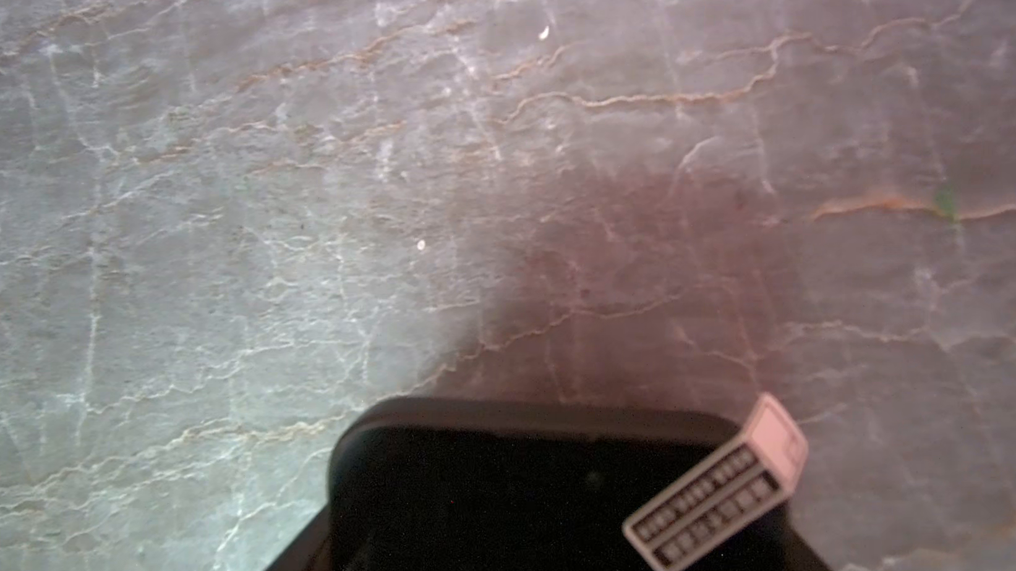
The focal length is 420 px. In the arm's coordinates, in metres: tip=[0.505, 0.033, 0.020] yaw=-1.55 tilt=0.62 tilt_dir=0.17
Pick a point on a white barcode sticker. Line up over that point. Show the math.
White barcode sticker: at (745, 478)
Where the gripper would land: (536, 474)
Error right in the image ≈ 0.034 m
Error up in the image ≈ 0.014 m
Image right, in the arm's axes = (cos(yaw), sin(yaw)) = (cos(-1.55), sin(-1.55)) = (0.021, -1.000)
Image up, in the arm's axes = (-sin(yaw), cos(yaw)) = (1.000, 0.021)
Move = error right × image right + error up × image up = 0.034 × (0.021, -1.000) + 0.014 × (1.000, 0.021) = (0.015, -0.034) m
Target = tip + move = (0.505, 0.033) + (0.015, -0.034) = (0.520, -0.001) m
Length of the move = √(0.015² + (-0.034)²) = 0.037 m
Lined up to begin with (within 0.02 m)? 0.037 ≥ 0.02, so no
